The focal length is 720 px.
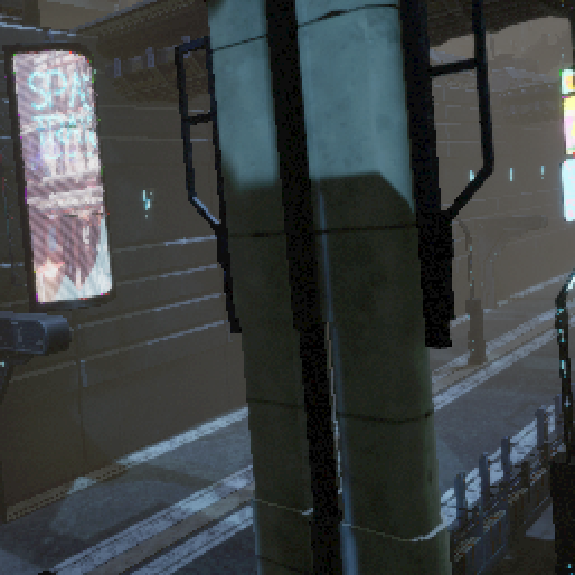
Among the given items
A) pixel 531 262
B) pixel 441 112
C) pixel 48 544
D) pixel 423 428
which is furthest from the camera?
pixel 531 262

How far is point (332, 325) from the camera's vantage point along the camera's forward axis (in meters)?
7.20

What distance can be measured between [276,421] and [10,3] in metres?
14.8

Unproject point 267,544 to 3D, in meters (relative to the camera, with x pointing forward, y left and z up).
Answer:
(8.10, 0.27, -2.80)

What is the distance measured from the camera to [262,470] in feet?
26.4

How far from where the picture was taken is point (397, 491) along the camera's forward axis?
7058 mm

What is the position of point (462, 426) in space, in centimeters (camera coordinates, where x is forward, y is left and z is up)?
(2148, -487, -390)

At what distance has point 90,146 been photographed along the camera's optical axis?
19055 mm

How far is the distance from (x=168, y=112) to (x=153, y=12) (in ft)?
12.6

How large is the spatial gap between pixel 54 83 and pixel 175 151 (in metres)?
4.60

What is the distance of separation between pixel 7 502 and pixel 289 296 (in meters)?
13.5

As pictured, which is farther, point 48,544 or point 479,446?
point 479,446

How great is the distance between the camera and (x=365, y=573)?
24.2 feet

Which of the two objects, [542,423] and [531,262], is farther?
[531,262]

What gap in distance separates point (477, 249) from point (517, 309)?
3766 millimetres

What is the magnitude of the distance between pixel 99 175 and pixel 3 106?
10.2 feet

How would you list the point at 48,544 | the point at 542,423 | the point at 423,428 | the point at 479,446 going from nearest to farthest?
the point at 423,428
the point at 48,544
the point at 542,423
the point at 479,446

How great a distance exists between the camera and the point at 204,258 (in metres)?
22.8

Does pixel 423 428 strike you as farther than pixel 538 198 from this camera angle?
No

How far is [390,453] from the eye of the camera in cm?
704

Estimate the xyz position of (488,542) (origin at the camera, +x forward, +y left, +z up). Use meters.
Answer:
(13.60, -3.51, -4.51)

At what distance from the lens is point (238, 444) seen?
21.0 meters

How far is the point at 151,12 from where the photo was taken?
18.0m
